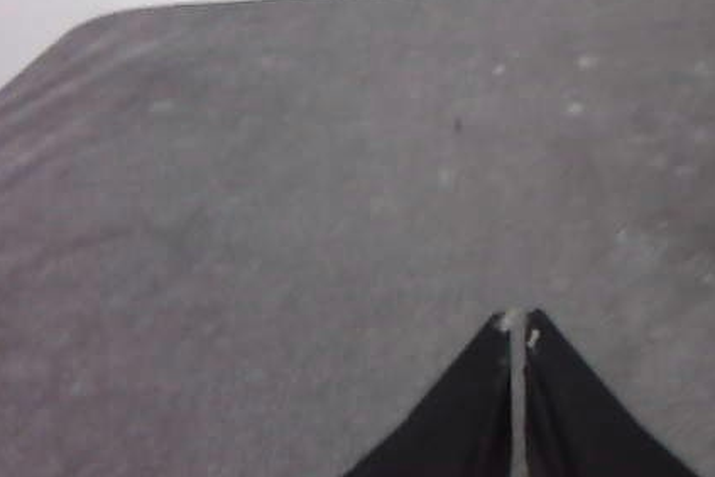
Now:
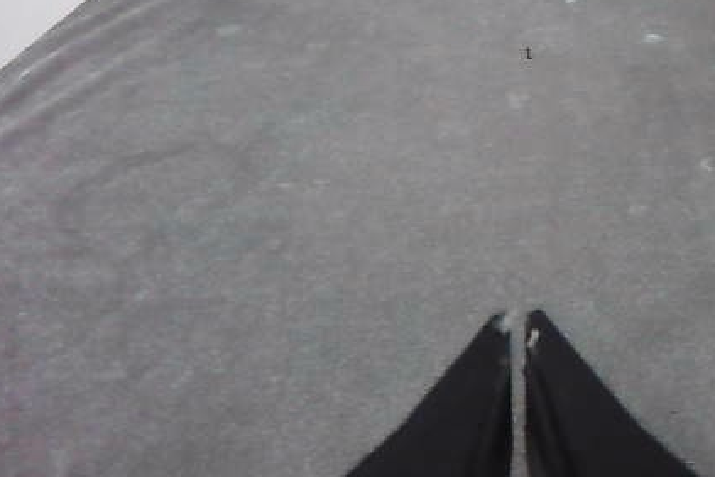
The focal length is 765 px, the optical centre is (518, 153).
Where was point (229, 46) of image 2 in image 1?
[162, 123]
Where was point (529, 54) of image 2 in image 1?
[459, 128]
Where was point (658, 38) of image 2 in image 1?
[580, 109]
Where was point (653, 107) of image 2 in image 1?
[575, 179]
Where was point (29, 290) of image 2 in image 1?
out of view
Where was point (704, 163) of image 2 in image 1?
[621, 234]
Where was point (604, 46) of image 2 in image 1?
[530, 118]
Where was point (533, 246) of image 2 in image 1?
[461, 323]
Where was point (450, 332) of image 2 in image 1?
[381, 414]
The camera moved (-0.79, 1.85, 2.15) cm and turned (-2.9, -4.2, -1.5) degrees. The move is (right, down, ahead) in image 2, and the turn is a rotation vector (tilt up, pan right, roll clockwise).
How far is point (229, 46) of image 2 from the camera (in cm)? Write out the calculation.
In image 1: (162, 123)
Lens distortion: small
With the camera's turn undone = (162, 123) rotated by (2.9, 4.2, 1.5) degrees = (228, 77)
Parallax in y = 77 − 46 = 31 px
Pixels from centre = 77 − 153 = -76 px
Depth = (focal length × move down − pixels from centre × move ahead) / parallax = (765 × 1.85 − (-76) × 2.15) / 31 = (1415.25 − (-163.4)) / 31 = 1578.65 / 31 = 50.9 cm
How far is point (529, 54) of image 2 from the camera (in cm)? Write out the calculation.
In image 1: (459, 128)
Lens distortion: small
With the camera's turn undone = (459, 128) rotated by (2.9, 4.2, 1.5) degrees = (516, 88)
Parallax in y = 88 − 54 = 34 px
Pixels from centre = 88 − 153 = -65 px
Depth = (focal length × move down − pixels from centre × move ahead) / parallax = (765 × 1.85 − (-65) × 2.15) / 34 = (1415.25 − (-139.75)) / 34 = 1555 / 34 = 45.7 cm
